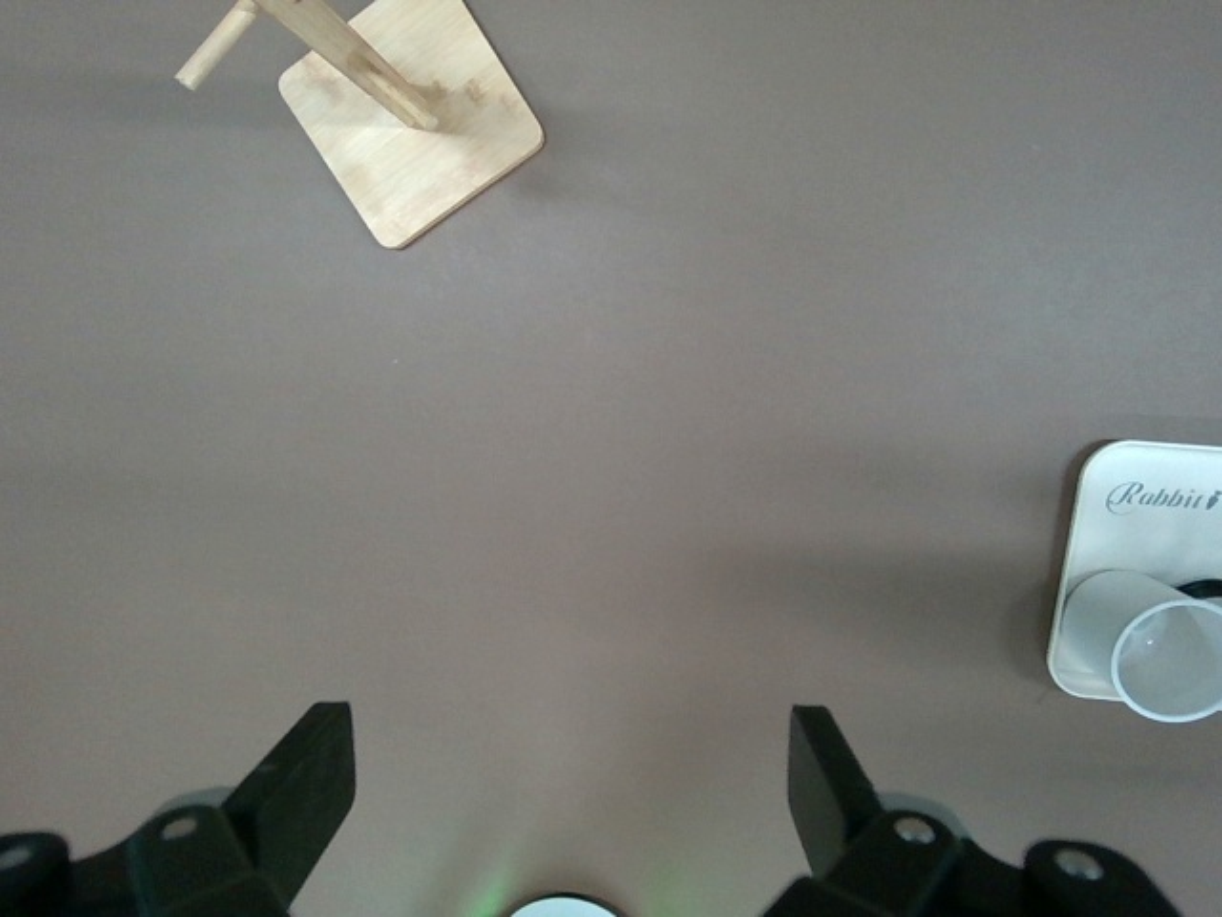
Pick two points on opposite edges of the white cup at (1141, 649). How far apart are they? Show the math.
True size ≈ 10.5 cm
Opposite edges: (1141, 575), (1141, 715)
Size in pixels = 715 - 575 = 140 px
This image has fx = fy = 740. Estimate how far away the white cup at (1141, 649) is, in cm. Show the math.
Distance from the camera = focal length * true size / size in pixels = 740 * 10.5 / 140 = 55.5 cm
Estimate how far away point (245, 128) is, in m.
0.606
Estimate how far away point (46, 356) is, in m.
0.650
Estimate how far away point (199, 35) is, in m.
0.596
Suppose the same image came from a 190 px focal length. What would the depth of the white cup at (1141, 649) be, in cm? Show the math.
Distance from the camera = focal length * true size / size in pixels = 190 * 10.5 / 140 = 14.2 cm
